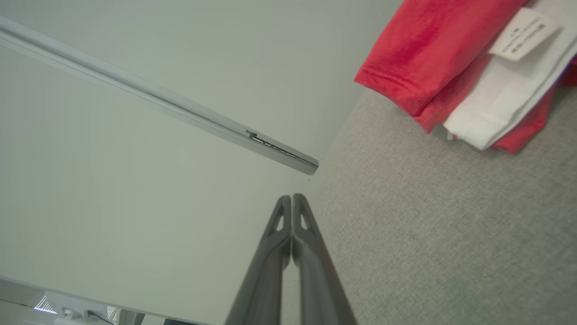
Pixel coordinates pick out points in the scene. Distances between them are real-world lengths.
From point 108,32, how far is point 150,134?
0.275 m

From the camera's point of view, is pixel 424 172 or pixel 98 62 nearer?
pixel 424 172

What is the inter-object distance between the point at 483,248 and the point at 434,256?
3.0 cm

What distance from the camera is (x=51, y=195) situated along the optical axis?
74.9 cm

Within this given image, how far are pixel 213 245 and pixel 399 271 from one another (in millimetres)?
838

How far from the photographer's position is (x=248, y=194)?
79.4 centimetres

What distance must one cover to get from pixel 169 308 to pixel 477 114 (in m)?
1.317

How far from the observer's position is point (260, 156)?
2.411 ft

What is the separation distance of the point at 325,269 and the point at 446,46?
0.576 ft

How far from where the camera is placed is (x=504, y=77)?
0.129 metres

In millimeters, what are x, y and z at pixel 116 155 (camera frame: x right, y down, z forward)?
(-551, -77, 703)

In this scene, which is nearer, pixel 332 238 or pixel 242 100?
pixel 332 238

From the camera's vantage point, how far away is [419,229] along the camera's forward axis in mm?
167

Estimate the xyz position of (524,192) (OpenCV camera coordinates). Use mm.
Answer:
(131, 7, 116)

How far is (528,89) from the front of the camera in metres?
0.117

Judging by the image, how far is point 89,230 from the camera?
32.41 inches

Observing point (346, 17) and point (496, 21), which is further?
point (346, 17)

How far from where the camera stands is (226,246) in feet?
2.935

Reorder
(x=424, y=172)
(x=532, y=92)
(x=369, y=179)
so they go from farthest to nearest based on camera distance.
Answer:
(x=369, y=179) → (x=424, y=172) → (x=532, y=92)

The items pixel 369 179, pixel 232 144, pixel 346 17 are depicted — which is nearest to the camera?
pixel 369 179

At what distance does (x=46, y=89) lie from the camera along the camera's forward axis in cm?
59.9

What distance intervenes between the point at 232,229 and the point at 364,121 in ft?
2.267

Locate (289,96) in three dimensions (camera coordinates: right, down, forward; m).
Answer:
(0.005, -0.246, 0.651)
